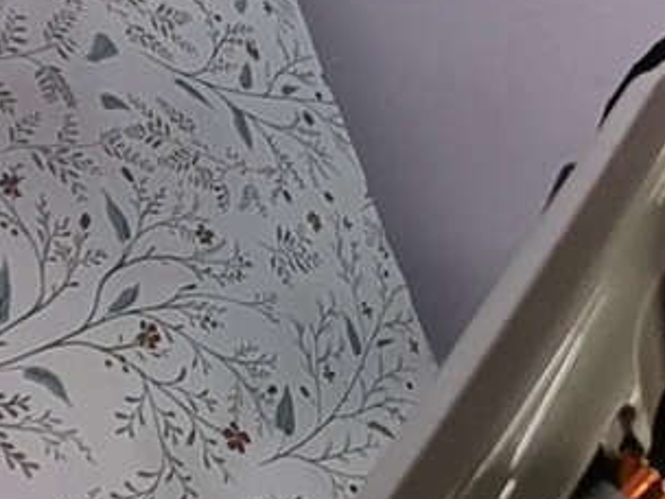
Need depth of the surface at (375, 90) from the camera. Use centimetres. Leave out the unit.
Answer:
73.6
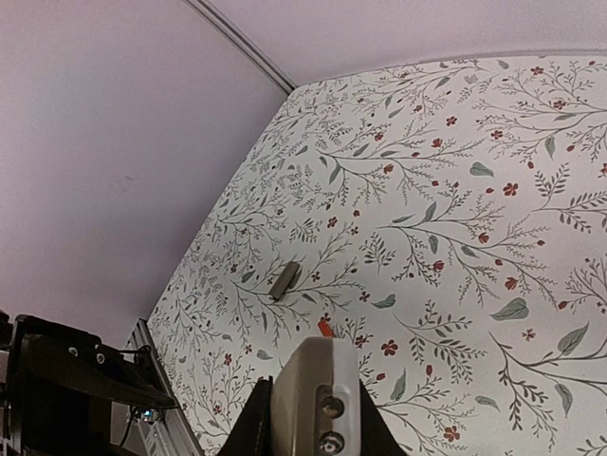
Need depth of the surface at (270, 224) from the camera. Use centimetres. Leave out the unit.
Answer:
53.8
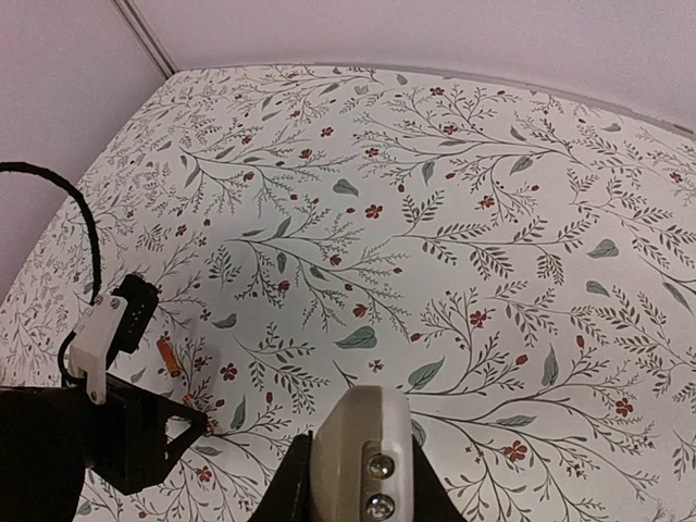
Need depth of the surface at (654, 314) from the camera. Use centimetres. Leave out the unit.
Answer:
23.0
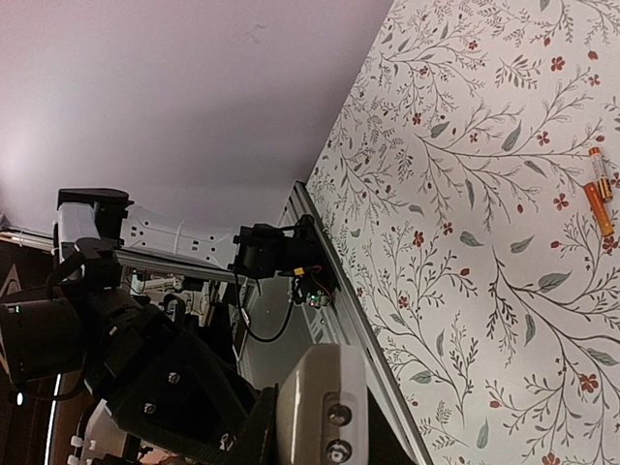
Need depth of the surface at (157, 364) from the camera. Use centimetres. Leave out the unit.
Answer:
15.1
